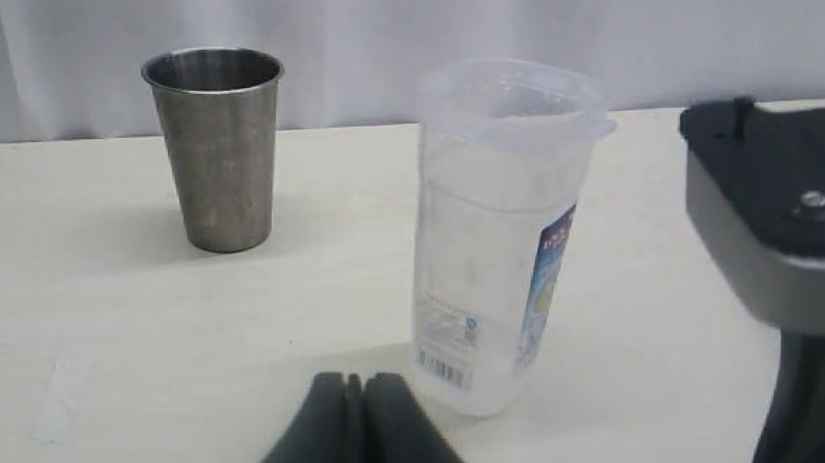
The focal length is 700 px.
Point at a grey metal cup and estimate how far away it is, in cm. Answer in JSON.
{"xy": [216, 95], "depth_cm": 42.6}
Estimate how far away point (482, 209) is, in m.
0.300
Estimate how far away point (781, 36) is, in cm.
76.2
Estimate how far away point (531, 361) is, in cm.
37.0
